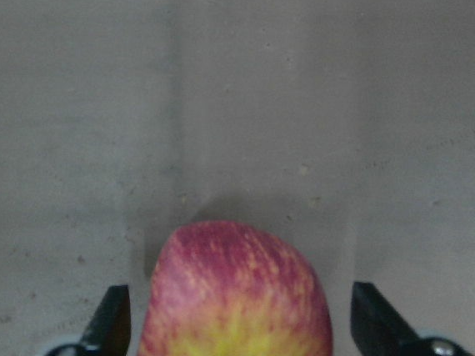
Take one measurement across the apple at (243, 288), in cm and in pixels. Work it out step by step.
True span: about 5.0 cm
Opposite edges: (151, 288), (321, 288)
Span in pixels = 321 - 151 = 170 px
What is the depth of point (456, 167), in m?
0.16
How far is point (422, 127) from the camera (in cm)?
15.5
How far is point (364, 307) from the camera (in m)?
0.13
